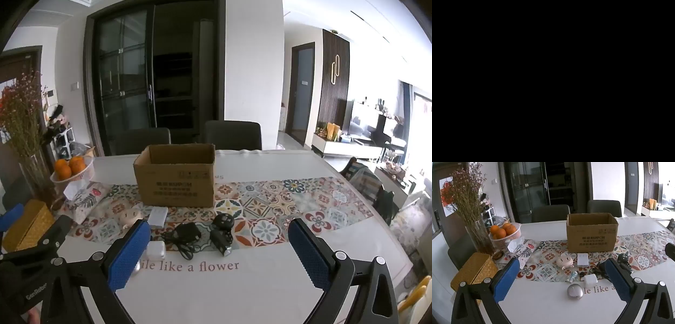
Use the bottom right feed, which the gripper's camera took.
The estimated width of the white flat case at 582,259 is five centimetres.
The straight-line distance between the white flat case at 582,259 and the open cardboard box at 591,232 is thirteen centimetres.
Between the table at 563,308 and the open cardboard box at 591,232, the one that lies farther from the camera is the open cardboard box.
